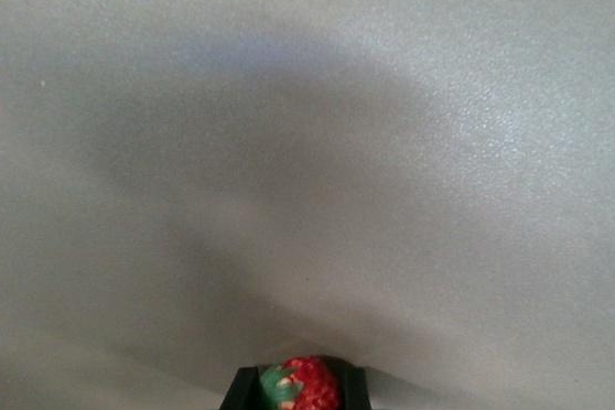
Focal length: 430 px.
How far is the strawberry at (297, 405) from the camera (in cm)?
13.8
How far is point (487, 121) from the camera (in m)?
0.13
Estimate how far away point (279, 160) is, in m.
0.14
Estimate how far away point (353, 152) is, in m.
0.13
